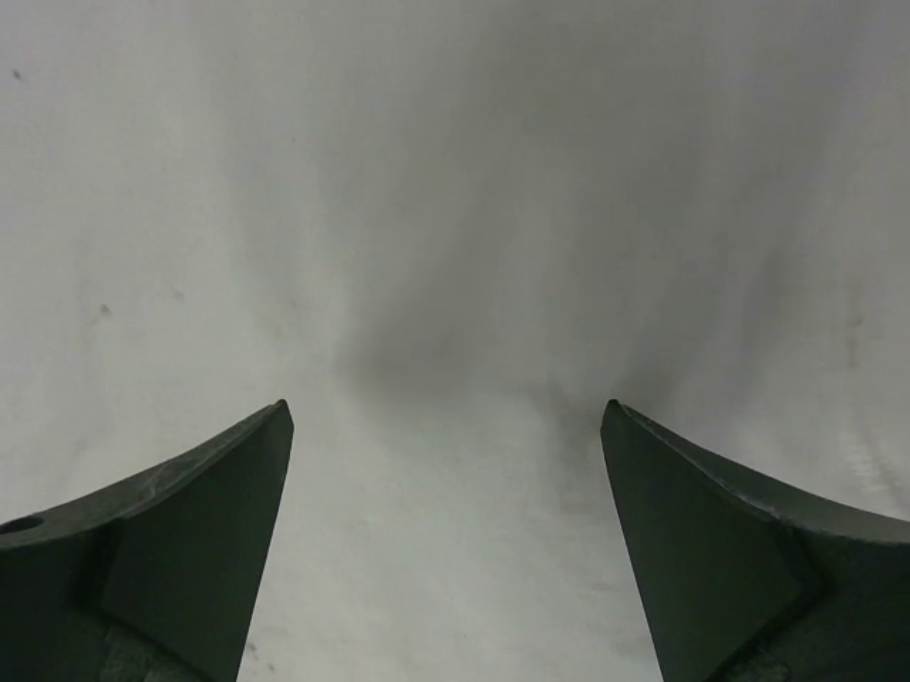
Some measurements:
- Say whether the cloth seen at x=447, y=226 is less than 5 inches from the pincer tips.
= Yes.
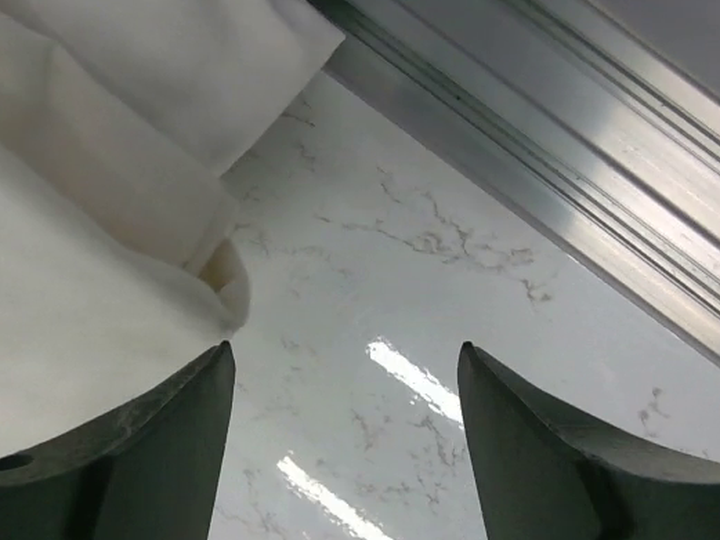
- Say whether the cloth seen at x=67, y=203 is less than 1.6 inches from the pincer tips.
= No.
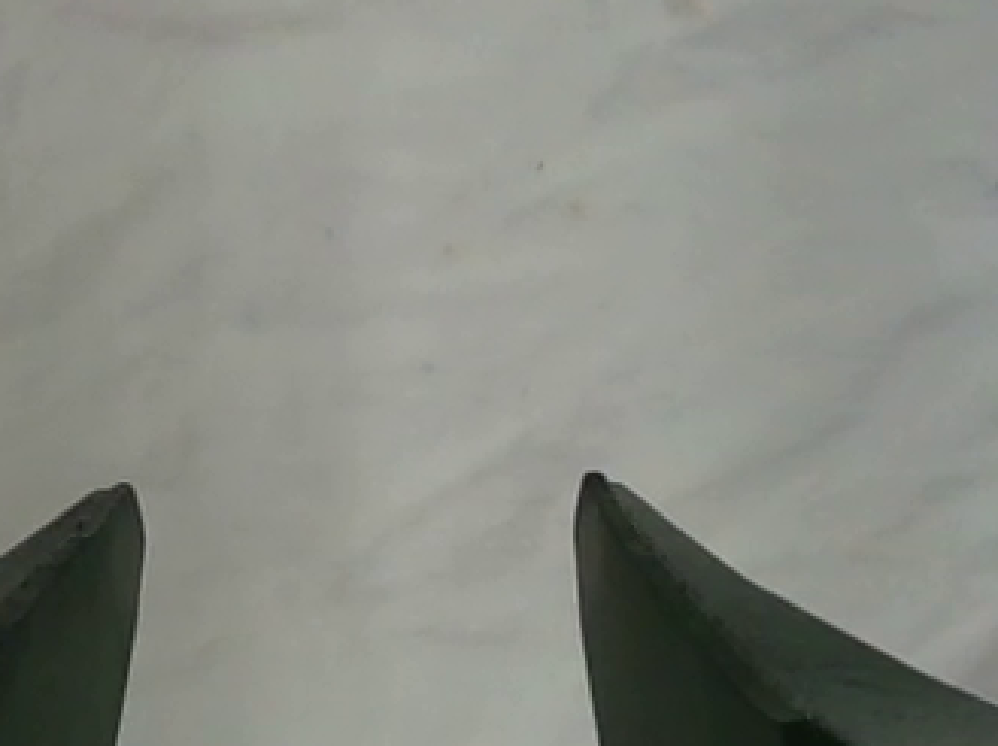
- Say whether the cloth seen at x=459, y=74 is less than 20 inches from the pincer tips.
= Yes.
